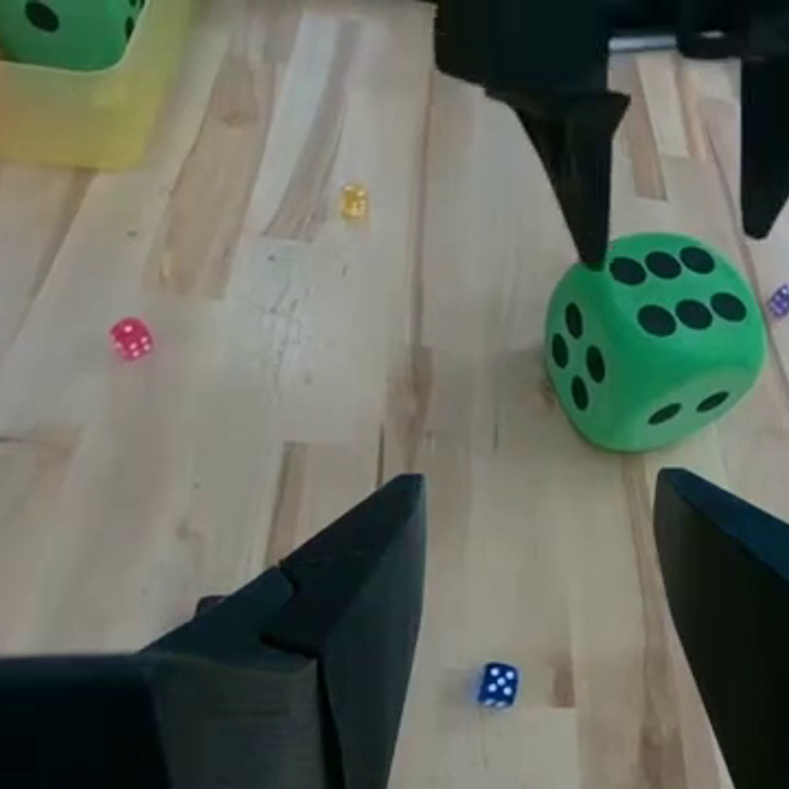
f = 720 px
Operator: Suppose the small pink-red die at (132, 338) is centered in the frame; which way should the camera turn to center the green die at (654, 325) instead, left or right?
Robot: right
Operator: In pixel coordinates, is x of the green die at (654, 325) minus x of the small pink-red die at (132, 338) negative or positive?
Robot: positive
